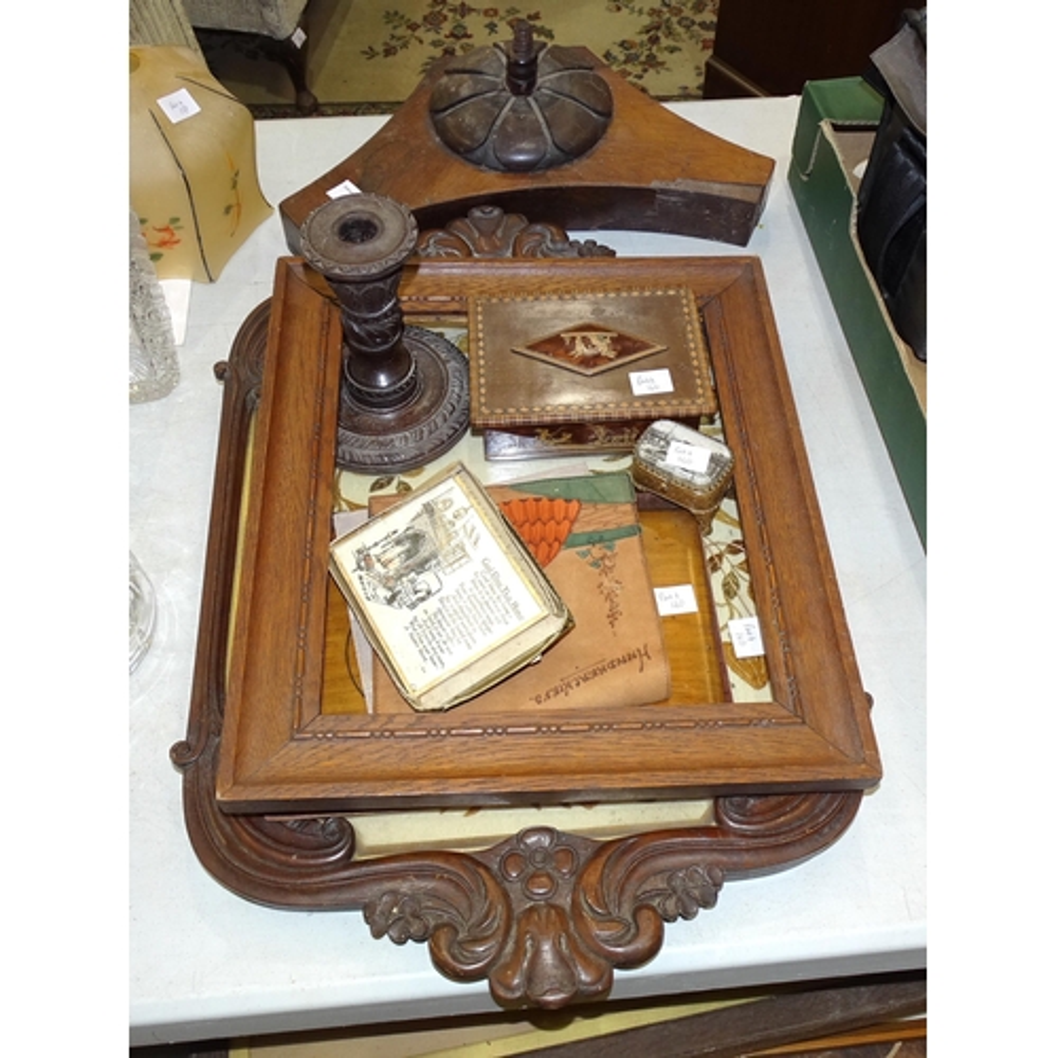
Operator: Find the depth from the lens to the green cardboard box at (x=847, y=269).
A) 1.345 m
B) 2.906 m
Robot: A)
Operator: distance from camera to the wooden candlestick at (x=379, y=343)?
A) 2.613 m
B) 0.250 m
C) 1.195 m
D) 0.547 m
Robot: C)
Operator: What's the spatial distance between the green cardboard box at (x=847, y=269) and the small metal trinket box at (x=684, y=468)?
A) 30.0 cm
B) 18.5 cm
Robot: A)
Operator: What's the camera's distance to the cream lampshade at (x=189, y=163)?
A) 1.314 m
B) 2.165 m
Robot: A)
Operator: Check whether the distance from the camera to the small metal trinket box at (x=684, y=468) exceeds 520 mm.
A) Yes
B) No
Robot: A)
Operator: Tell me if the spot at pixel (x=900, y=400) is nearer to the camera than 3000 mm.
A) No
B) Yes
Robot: B)
